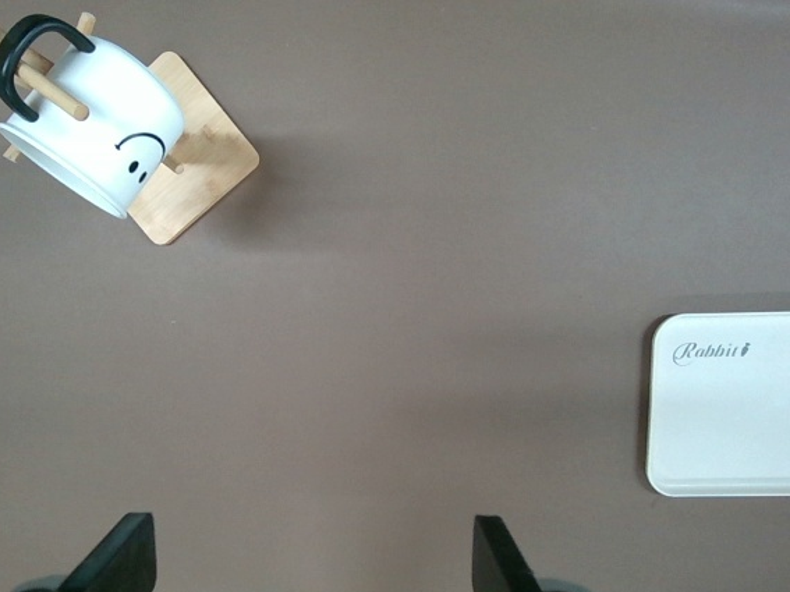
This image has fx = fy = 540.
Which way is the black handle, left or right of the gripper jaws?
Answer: left
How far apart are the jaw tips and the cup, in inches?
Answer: 11.8 inches
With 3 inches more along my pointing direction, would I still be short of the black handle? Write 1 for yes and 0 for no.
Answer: 1
